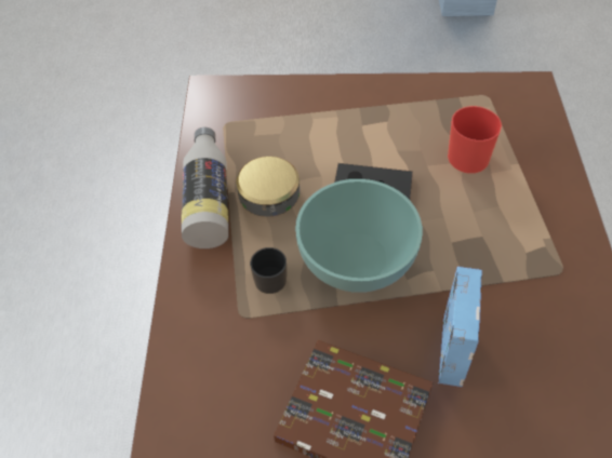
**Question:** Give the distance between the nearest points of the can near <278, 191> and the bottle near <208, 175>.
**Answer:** 1.2 centimetres

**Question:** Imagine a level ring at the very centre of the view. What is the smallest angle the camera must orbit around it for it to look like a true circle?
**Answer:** 36 degrees

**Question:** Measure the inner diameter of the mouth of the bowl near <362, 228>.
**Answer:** 14.4 centimetres

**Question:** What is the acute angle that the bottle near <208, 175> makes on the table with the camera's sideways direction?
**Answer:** 85 degrees

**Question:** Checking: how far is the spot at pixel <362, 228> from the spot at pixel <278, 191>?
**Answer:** 12.2 centimetres

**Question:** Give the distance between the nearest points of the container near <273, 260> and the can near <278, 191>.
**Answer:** 7.5 centimetres

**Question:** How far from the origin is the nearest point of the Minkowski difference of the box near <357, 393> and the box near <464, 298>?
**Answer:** 1.2 centimetres

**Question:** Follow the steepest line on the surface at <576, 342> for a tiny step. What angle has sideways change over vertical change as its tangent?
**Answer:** 90 degrees

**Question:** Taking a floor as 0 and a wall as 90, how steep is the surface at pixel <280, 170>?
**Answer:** 0 degrees

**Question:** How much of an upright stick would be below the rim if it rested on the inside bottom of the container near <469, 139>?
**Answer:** 6.8 centimetres

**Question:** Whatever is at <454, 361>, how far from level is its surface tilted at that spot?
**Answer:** 90 degrees

